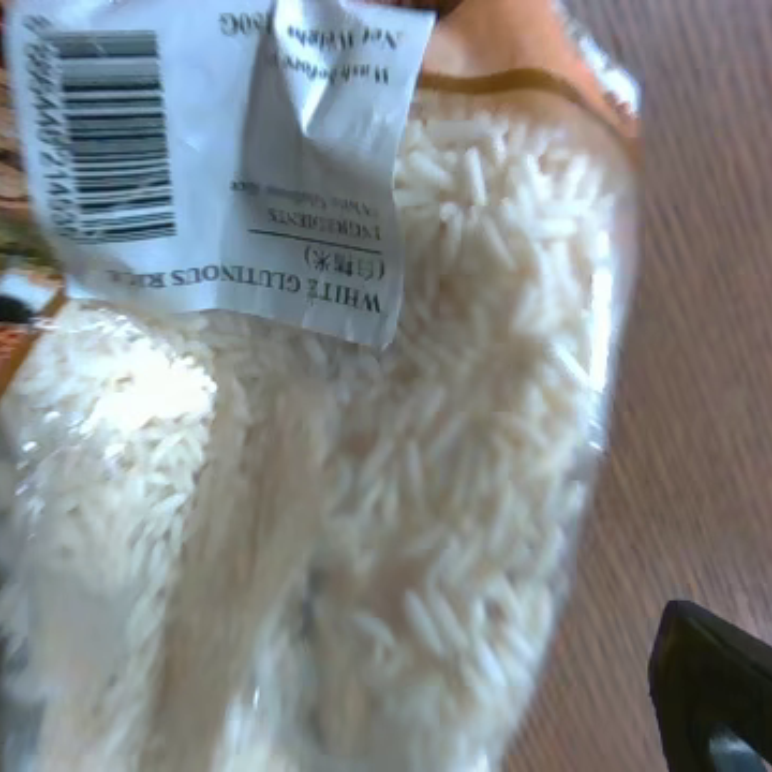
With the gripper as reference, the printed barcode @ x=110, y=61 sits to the left.
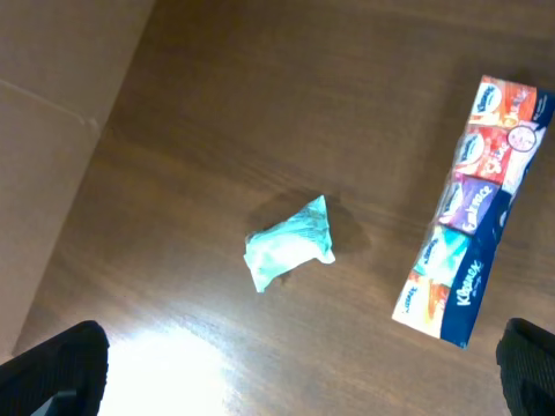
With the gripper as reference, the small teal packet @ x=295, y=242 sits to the left.
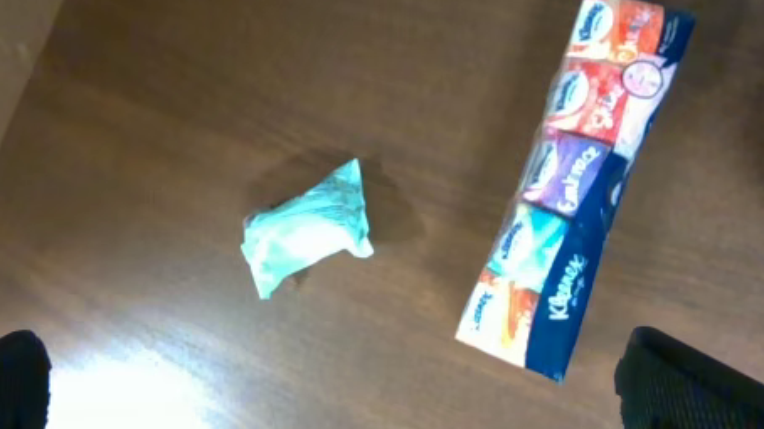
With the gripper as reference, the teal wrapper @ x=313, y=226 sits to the left.
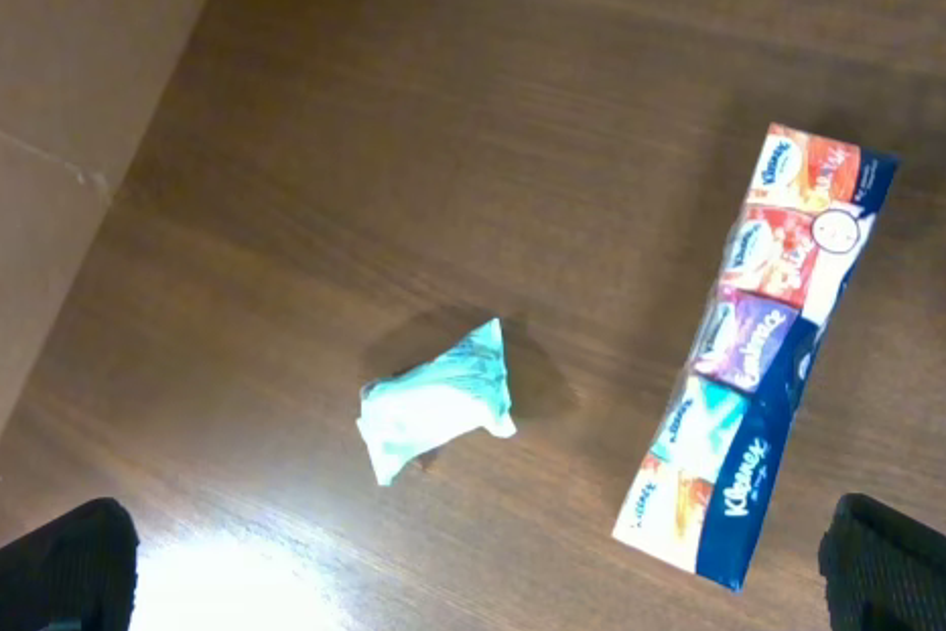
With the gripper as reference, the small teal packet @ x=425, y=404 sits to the left.
